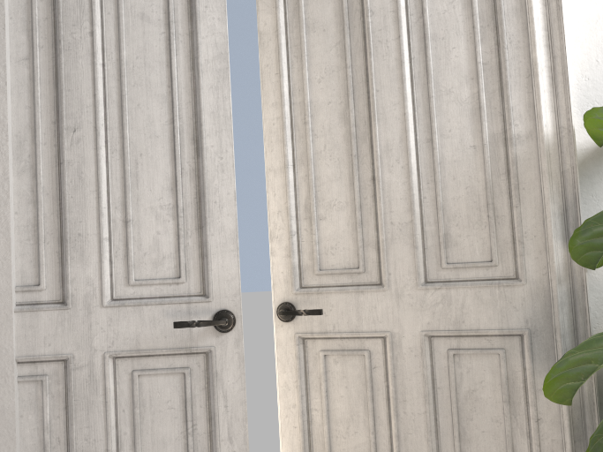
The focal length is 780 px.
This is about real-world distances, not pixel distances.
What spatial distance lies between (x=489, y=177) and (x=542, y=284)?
42 cm

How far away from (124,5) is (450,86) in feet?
4.05

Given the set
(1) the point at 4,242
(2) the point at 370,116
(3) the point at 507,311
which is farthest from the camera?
(2) the point at 370,116

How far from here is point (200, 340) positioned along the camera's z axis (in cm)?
270

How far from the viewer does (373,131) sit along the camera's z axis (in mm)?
3025

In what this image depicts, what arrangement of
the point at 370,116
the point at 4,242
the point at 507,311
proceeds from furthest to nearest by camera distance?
the point at 370,116 > the point at 507,311 > the point at 4,242

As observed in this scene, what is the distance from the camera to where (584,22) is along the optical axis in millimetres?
2840

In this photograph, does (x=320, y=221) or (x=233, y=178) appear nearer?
(x=233, y=178)

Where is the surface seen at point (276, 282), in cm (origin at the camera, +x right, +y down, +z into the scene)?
(-10, 23, 312)

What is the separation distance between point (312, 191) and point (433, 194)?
47 centimetres

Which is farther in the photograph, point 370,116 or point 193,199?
point 370,116

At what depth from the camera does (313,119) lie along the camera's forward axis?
3.11 meters

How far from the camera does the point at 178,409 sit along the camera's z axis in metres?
2.71

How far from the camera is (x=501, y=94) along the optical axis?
288 cm

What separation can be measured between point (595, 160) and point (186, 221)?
1451mm

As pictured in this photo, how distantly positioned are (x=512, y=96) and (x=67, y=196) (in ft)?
5.32

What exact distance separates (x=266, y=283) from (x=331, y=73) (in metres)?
41.4

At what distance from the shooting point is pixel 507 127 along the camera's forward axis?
2.86m

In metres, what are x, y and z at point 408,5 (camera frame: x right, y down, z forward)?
(0.41, -0.84, 3.00)

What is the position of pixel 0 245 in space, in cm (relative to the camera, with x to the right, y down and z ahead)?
(-104, 7, 265)

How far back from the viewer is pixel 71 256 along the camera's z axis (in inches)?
106

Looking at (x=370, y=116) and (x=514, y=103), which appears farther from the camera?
(x=370, y=116)

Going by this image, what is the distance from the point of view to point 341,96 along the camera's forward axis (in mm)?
3079
